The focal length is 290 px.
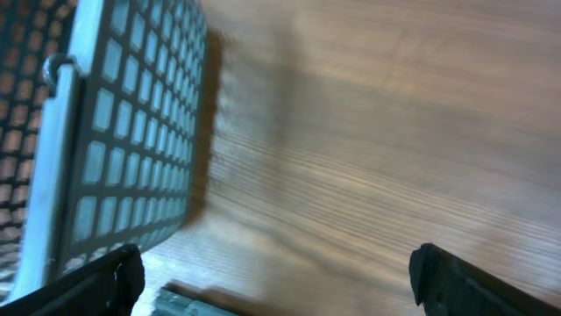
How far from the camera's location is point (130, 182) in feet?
0.764

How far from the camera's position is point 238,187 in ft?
1.362

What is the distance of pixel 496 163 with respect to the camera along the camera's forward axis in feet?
1.262

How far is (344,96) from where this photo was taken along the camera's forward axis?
422mm

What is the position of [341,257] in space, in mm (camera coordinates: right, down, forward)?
(82, 134, 386)

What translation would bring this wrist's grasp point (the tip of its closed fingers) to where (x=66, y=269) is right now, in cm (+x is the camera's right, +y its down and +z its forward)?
(-12.7, 3.2, 7.2)

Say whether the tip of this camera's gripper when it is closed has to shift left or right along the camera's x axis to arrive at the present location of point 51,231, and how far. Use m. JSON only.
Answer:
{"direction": "left", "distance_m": 0.127}

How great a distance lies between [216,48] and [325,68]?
17.8 cm

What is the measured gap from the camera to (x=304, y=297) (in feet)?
1.254

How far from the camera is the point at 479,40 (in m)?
0.416

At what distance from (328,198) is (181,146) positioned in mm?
208

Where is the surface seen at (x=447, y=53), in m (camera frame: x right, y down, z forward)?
(0.246, -0.155, 0.417)

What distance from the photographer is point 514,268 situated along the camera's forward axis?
36.2cm

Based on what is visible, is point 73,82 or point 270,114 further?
point 270,114

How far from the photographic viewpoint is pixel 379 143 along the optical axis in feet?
1.330

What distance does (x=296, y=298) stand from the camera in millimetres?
383

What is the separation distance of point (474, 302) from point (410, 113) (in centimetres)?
38.0

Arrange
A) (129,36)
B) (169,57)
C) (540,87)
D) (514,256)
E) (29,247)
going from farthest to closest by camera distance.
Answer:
(540,87) > (514,256) > (169,57) > (129,36) > (29,247)

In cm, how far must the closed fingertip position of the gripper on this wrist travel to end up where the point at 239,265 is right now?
32.8

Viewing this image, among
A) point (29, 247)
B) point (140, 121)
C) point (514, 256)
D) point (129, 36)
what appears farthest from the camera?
point (514, 256)

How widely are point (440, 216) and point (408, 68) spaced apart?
0.712 ft

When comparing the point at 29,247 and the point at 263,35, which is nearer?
the point at 29,247

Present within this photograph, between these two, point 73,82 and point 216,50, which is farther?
point 216,50

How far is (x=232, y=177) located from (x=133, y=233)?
0.184m

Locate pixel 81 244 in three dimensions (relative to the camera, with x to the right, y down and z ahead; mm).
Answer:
(-127, 54, 178)

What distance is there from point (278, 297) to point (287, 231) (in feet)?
0.290

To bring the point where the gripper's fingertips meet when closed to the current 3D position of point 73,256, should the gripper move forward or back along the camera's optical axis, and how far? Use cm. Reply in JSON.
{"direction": "forward", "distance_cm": 7.6}
